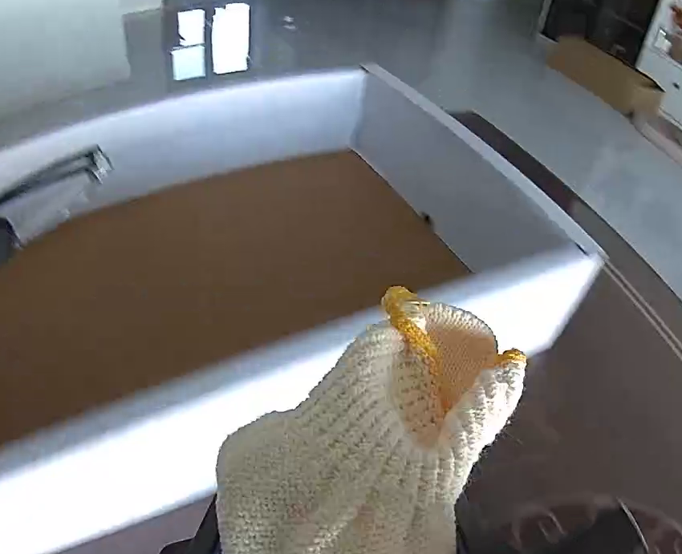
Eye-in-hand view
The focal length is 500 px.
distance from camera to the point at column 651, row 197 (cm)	170
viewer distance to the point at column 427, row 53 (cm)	240
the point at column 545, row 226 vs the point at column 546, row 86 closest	point at column 545, row 226
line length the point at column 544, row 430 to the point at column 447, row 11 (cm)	361
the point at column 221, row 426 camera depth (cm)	22
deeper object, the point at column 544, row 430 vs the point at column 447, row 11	point at column 447, row 11
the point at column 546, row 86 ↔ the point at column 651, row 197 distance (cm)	93
